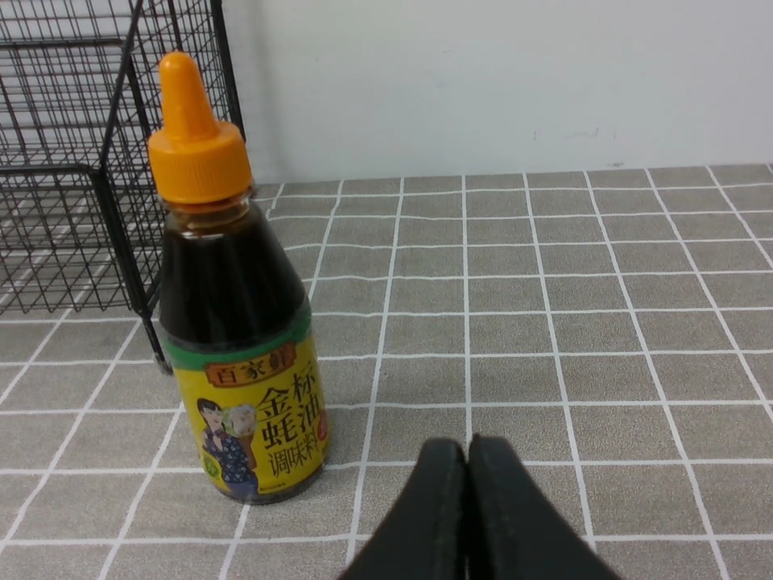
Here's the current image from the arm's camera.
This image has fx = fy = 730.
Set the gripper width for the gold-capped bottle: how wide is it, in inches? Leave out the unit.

1.9

